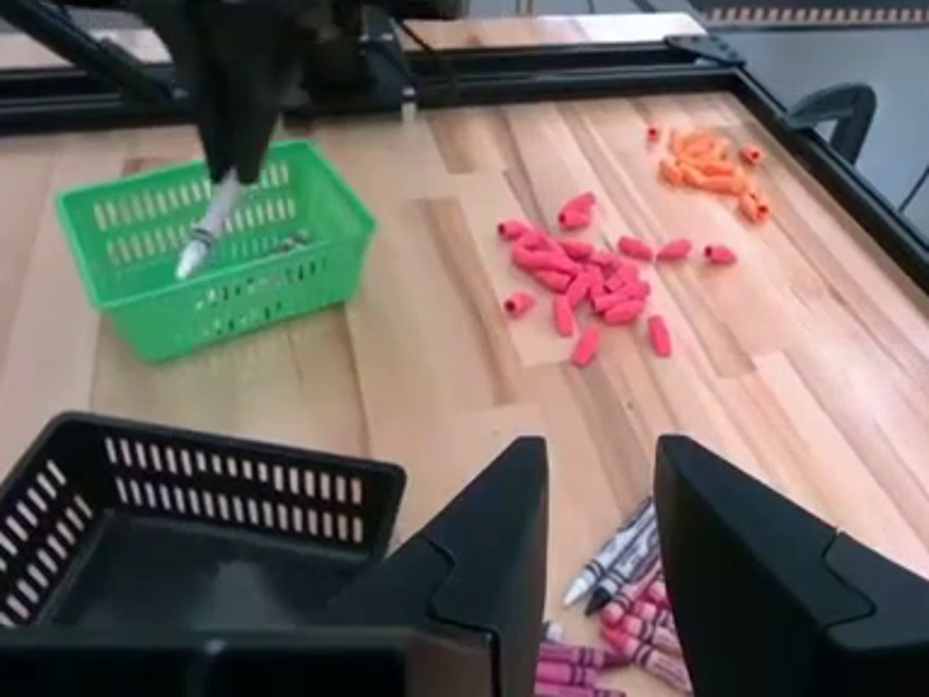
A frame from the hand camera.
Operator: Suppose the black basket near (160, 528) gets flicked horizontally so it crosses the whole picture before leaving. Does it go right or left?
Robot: right
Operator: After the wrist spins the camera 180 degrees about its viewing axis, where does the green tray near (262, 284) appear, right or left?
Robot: right
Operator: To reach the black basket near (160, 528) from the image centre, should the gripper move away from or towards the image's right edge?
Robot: away from
